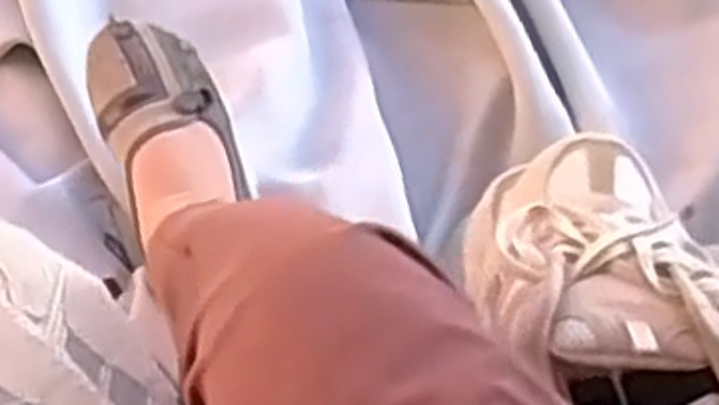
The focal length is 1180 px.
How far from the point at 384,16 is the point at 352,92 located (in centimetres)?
14.0

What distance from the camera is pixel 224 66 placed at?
0.897 meters

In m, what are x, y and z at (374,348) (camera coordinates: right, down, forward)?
(0.004, 0.046, 0.378)

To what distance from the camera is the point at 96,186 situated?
2.950ft

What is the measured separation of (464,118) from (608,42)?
5.28 inches

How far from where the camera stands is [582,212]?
0.683 metres

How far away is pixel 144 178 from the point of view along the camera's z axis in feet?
2.546

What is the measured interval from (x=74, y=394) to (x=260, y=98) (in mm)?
493

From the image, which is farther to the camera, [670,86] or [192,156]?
[670,86]

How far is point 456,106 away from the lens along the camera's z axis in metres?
0.951

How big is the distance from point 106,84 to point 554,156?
297 millimetres

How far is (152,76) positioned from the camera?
79.3 centimetres

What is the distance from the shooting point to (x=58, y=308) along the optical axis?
0.468 m

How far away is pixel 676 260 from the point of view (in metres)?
0.647

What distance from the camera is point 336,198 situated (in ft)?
2.730

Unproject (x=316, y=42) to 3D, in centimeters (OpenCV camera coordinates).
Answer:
(-3.5, -12.8, 94.7)

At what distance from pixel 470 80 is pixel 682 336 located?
0.376 metres

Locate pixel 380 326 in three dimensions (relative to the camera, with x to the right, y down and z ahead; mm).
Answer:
(6, 39, 383)
